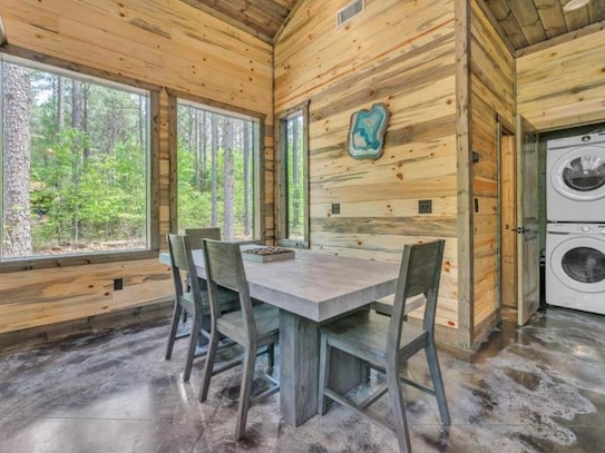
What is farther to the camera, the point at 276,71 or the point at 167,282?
the point at 276,71

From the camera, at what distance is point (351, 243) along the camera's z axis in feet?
10.9

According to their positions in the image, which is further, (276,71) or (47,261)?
(276,71)

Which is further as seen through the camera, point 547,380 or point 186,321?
point 186,321

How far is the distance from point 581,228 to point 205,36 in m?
4.69

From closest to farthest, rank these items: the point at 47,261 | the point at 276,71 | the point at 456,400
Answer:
1. the point at 456,400
2. the point at 47,261
3. the point at 276,71

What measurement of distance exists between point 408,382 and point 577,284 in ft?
9.13

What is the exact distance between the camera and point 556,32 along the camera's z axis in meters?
3.07

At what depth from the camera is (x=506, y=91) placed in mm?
3204

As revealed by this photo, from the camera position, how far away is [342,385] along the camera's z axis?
181cm

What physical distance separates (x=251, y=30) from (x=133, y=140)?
2.16m

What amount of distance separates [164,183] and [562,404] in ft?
12.3

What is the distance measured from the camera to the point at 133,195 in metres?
3.35

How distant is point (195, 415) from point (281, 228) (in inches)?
113

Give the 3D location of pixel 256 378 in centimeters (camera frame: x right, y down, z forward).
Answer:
(-29, 100, 207)

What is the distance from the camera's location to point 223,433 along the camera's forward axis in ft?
5.17

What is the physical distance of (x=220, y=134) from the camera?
4025 millimetres

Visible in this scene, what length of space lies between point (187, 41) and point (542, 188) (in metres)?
4.61

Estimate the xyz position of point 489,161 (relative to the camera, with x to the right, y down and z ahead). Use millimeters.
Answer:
(1718, -593, 2797)

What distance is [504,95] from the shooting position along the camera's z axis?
314 cm

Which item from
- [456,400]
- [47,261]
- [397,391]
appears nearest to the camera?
[397,391]

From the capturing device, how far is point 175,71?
352 cm

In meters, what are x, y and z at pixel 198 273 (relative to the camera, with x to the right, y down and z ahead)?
(-0.65, 0.29, 2.00)
